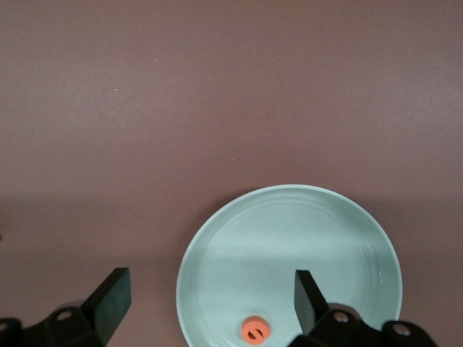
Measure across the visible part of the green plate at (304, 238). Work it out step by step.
True size ≈ 18.8 cm
Edges: (176, 284), (393, 246)
Size in pixels = √((393 - 176)² + (284 - 246)²) = 220 px
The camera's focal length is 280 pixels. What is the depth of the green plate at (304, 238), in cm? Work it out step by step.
Depth = focal length × true size / size in pixels = 280 × 18.8 / 220 = 23.9 cm
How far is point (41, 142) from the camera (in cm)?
25.4
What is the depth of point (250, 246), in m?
0.26
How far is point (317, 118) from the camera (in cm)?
25.6
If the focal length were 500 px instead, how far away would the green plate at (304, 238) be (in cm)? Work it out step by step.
Depth = focal length × true size / size in pixels = 500 × 18.8 / 220 = 42.7 cm
